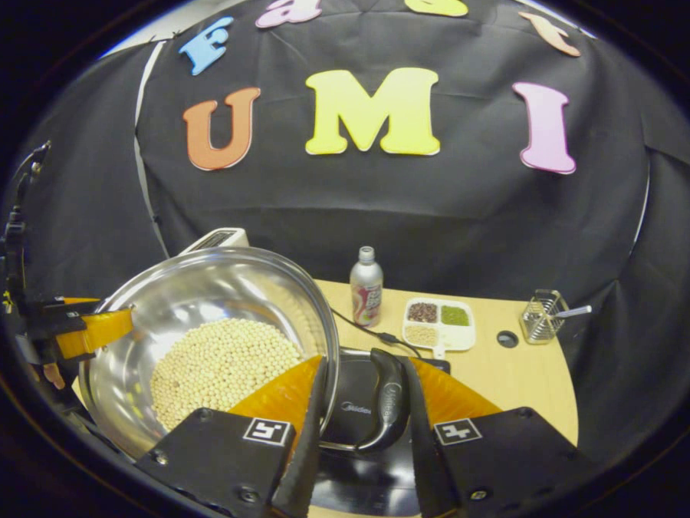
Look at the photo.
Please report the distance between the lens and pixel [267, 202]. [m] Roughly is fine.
The depth is 0.72 m.

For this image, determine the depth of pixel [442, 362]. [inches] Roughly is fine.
That's 14 in.

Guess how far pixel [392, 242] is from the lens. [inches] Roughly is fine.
That's 27 in.

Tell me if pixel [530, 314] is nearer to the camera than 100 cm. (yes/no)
yes

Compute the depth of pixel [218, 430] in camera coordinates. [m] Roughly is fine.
0.05 m.

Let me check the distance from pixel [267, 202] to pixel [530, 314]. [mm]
The distance is about 797 mm.

